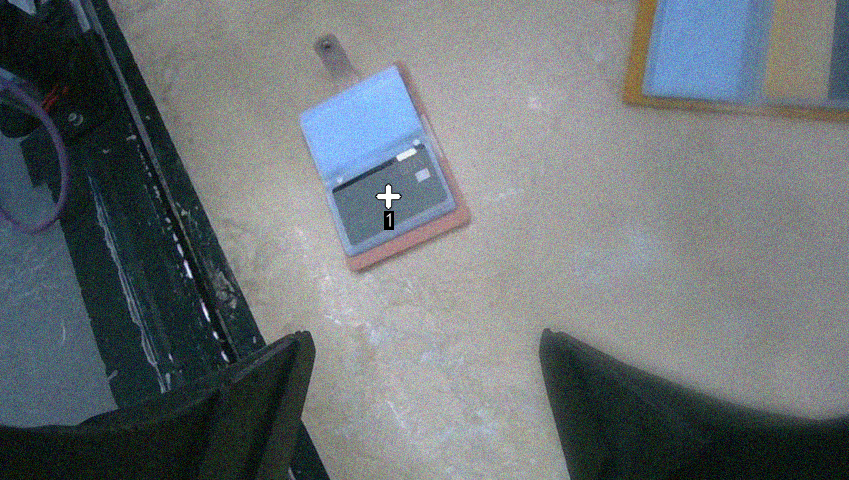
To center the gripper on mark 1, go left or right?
Left.
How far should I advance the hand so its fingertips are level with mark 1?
19.9 cm.
